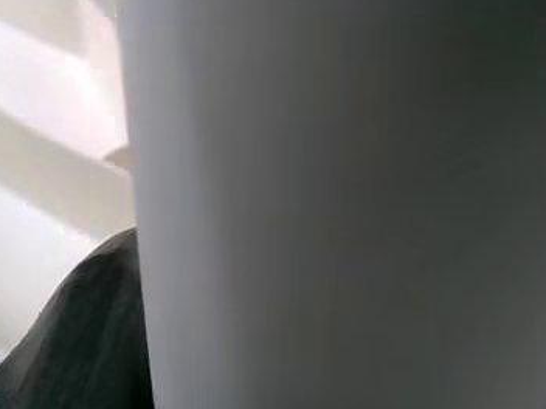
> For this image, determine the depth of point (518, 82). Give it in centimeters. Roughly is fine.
5
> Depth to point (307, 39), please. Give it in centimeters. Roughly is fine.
5
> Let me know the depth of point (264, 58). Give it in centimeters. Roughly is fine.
5
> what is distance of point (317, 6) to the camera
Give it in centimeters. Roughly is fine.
5
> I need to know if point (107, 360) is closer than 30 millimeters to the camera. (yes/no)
No
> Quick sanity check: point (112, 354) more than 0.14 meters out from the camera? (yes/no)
No
